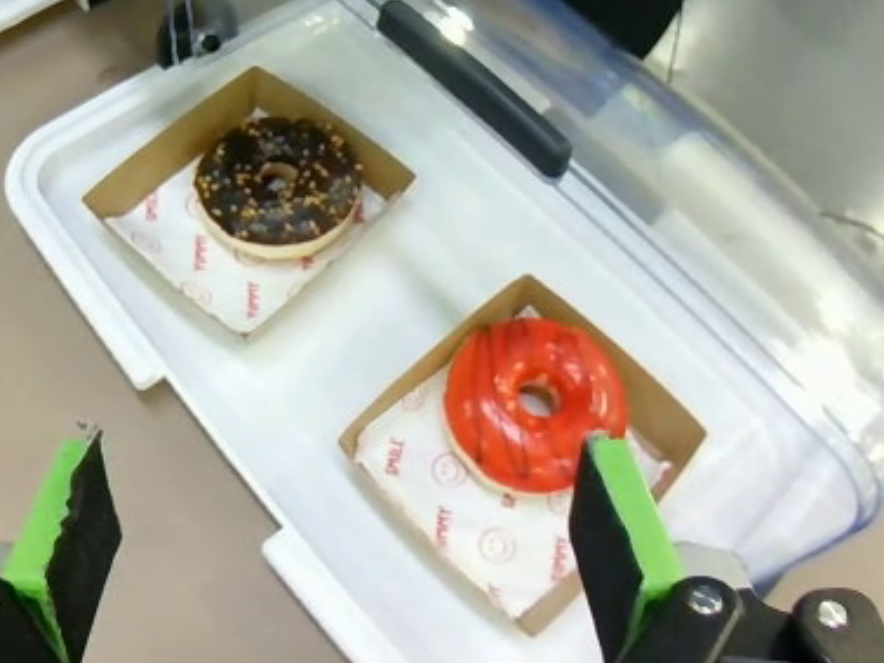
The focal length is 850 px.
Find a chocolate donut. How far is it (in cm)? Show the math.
Position in the image: (280, 182)
Opposite edges: (196, 188), (360, 188)
Apparent size = 360 - 196 = 164 px
Physical size ≈ 9.3 cm
Depth = focal length * physical size / apparent size = 850 * 9.3 / 164 = 48.2 cm
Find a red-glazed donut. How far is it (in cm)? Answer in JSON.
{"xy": [525, 450], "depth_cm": 38.6}
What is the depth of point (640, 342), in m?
0.46
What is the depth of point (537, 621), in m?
0.36
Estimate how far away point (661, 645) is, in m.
0.08
